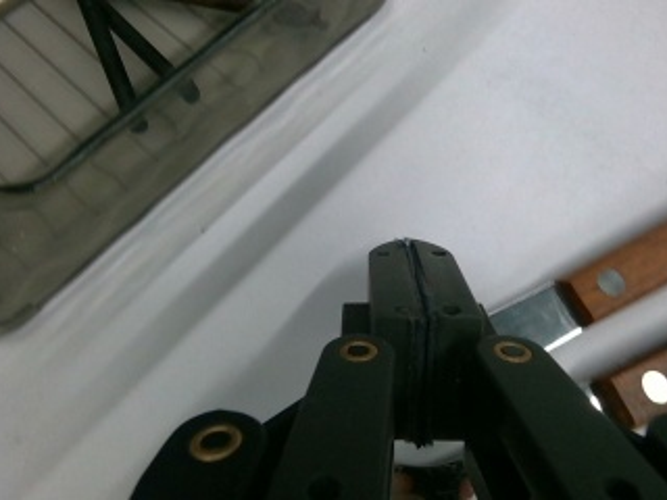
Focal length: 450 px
extra camera distance the spot at (451, 80) compared to the spot at (369, 365) (inches):
2.5
the spot at (71, 307) depth estimate (inches):
4.7
the spot at (178, 198) distance to camera (inches):
5.0
proximity winner the spot at (259, 403) vs the spot at (11, 151):
spot at (259, 403)
dist the spot at (367, 157) to the spot at (259, 403) (inches):
2.7
camera-to-spot at (367, 157) distance (inches):
4.9
